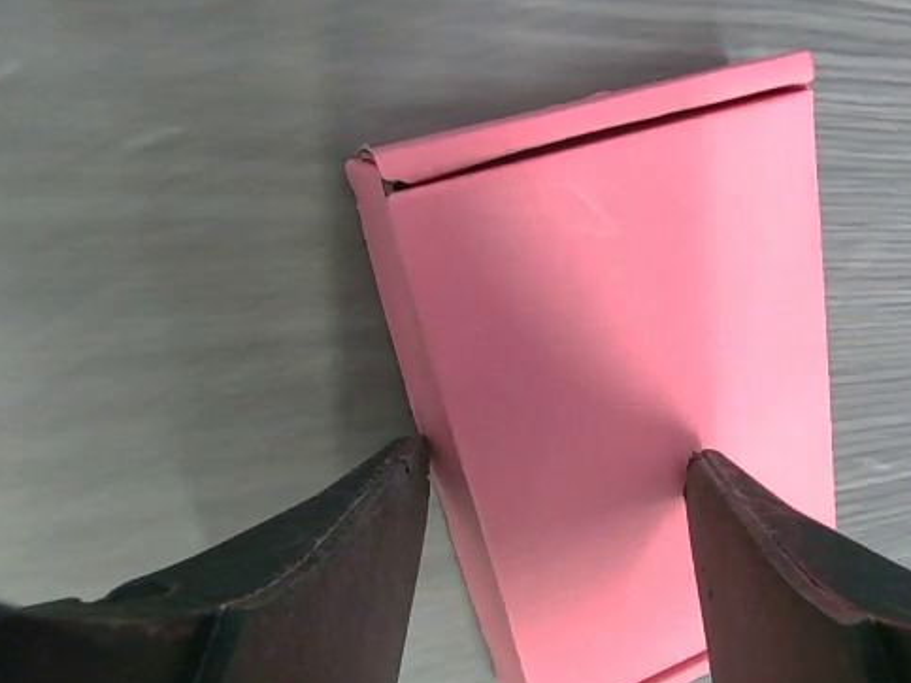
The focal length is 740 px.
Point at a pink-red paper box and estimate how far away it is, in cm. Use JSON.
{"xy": [596, 266], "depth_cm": 12.9}
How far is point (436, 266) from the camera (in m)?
0.118
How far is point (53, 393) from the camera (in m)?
0.127
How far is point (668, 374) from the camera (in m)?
0.142
